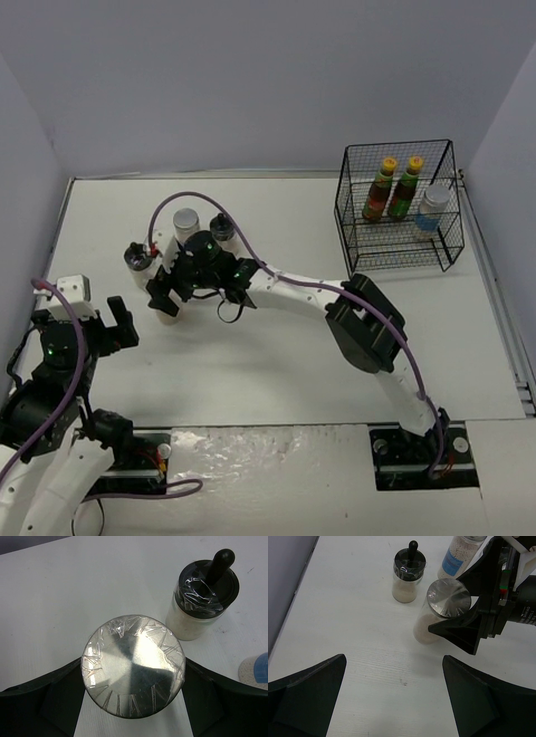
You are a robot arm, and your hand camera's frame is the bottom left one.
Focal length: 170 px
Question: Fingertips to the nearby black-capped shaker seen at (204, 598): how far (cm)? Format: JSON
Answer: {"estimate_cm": 9.1}

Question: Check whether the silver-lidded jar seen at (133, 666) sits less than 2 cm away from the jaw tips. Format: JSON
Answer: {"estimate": false}

